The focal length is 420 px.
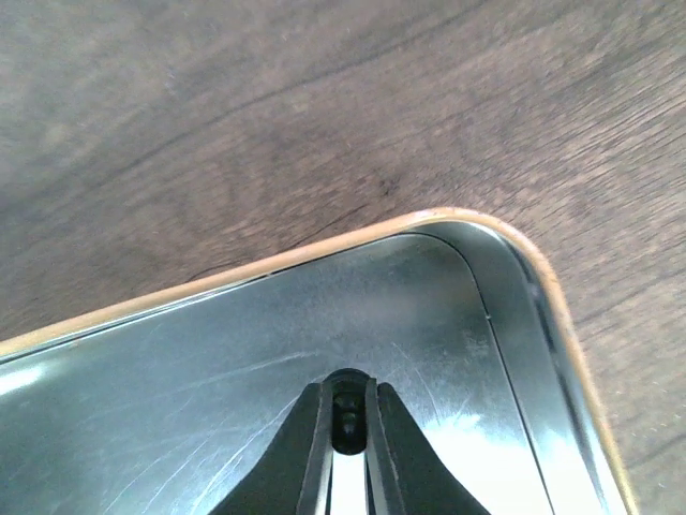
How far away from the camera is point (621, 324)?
12.5 cm

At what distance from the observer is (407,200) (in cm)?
12.9

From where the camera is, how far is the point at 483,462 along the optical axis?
126 mm

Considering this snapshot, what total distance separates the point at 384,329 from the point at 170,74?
0.346 feet

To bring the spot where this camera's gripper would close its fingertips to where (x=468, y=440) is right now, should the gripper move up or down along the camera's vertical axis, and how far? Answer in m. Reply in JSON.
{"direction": "down", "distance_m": 0.021}

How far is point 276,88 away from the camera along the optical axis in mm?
132

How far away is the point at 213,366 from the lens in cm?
13.0

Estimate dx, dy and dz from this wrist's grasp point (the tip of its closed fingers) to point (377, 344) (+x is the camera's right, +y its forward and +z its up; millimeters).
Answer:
(10, 33, 8)

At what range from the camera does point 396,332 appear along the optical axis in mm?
128

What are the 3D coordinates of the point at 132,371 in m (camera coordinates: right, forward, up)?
(-0.066, 0.131, -0.036)

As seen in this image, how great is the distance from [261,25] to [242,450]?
5.26 inches

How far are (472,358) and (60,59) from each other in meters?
0.16

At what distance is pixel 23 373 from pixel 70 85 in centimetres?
9.4

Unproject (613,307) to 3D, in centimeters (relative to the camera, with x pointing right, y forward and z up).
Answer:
(8.2, 12.5, -1.5)

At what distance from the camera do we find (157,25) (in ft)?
0.44

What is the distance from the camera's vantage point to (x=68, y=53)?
13.5 cm

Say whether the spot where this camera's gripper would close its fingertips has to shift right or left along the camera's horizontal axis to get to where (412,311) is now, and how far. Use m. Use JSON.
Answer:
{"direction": "right", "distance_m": 0.020}

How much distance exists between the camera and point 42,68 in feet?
0.44

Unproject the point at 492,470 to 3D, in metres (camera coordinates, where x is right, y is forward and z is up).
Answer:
(0.046, 0.125, -0.064)

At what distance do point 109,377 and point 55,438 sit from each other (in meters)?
0.03

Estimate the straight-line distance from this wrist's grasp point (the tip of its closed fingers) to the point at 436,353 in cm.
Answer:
4.2

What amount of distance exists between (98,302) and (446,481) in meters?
0.12
